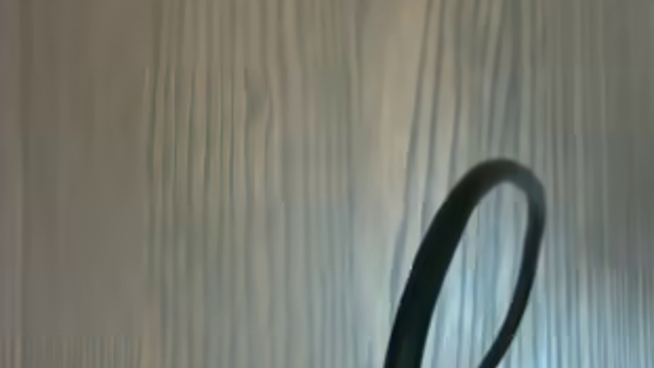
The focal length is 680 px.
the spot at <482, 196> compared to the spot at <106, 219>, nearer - The spot at <482, 196>.
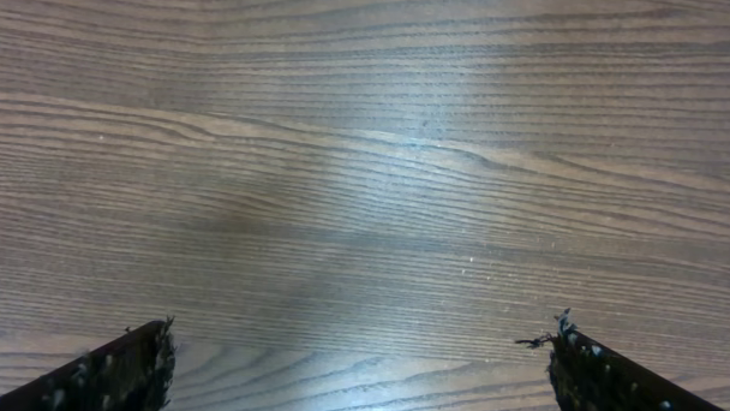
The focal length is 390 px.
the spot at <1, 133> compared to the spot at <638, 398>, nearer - The spot at <638, 398>.
